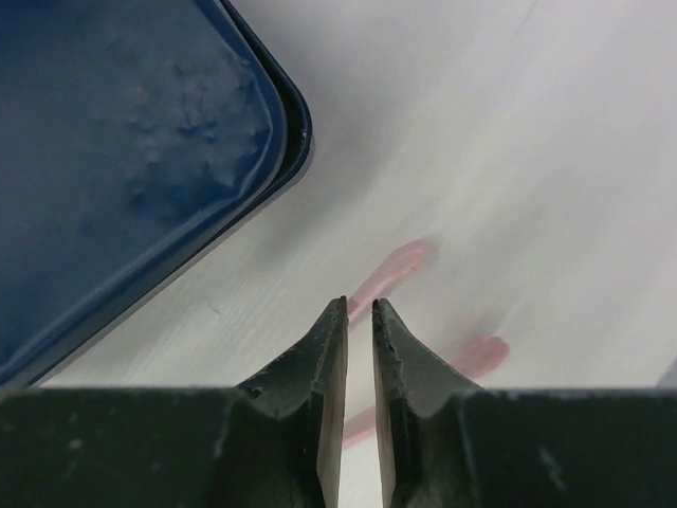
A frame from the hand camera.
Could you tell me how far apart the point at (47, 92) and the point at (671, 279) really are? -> 0.280 m.
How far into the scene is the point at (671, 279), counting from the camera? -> 0.225 m.
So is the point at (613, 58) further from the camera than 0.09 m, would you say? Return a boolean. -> True
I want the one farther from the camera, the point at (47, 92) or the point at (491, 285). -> The point at (491, 285).
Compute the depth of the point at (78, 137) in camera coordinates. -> 0.145 m.
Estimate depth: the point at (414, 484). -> 0.058 m.
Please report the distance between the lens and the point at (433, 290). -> 0.221 m.
